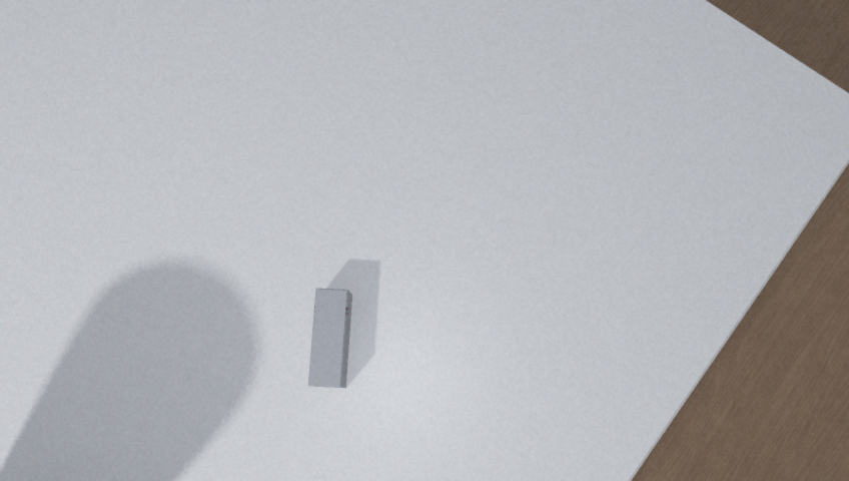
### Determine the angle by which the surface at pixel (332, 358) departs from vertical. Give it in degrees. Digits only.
90

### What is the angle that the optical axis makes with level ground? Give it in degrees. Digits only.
78

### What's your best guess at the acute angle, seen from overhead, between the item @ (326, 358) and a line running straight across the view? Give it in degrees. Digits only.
87

